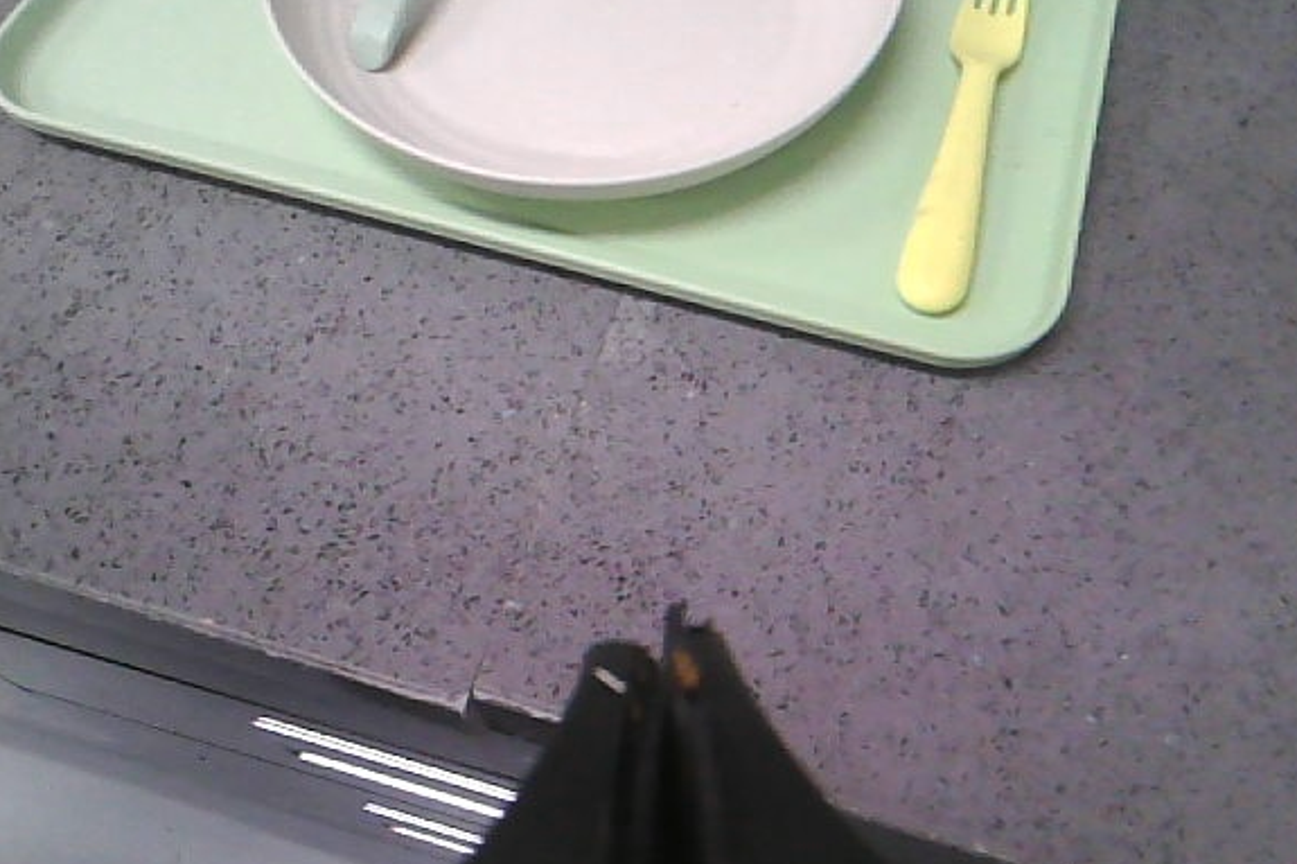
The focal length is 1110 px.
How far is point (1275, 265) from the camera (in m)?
0.355
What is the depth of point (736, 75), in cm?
39.3
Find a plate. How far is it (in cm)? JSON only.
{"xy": [607, 50], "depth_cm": 39.9}
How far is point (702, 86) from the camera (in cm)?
39.1
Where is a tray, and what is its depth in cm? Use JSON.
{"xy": [140, 53], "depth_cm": 40.3}
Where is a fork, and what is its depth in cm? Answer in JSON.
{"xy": [989, 34], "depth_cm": 39.9}
